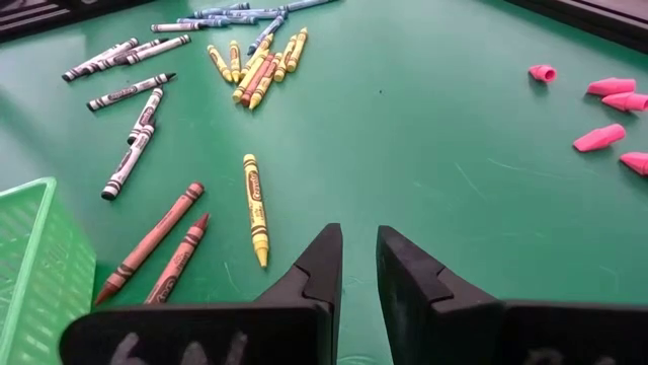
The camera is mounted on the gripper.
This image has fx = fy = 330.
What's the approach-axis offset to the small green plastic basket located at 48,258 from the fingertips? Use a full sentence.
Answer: Only counting the approach direction, the small green plastic basket located at 48,258 is forward of the fingertip plane by 3.8 cm.
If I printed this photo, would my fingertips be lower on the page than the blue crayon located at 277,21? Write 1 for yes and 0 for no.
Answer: 1.
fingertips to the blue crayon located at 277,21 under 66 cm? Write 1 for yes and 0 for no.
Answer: 1
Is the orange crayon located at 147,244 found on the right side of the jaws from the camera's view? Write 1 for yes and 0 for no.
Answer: 0
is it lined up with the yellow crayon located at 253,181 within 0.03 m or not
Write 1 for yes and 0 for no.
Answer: 0
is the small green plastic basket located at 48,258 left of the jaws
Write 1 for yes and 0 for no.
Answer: 1
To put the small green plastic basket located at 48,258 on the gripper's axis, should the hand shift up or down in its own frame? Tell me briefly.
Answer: Go down.
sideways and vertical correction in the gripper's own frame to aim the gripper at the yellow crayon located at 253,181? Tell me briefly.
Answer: Shift 6.4 cm left and 2.2 cm down.
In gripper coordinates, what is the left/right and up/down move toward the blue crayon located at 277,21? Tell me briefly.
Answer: Move the gripper 7.8 cm left and 10.5 cm up.
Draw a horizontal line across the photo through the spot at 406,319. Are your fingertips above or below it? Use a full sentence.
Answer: The fingertips appear above the spot at 406,319 in the photo.
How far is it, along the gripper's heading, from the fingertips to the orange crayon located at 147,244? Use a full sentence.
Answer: The orange crayon located at 147,244 lies ahead of the gripper tips, along the gripper axis, by 8.5 cm.
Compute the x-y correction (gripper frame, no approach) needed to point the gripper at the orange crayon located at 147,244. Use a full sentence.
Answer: It's 12.5 cm left and 5.0 cm down in the gripper's frame.
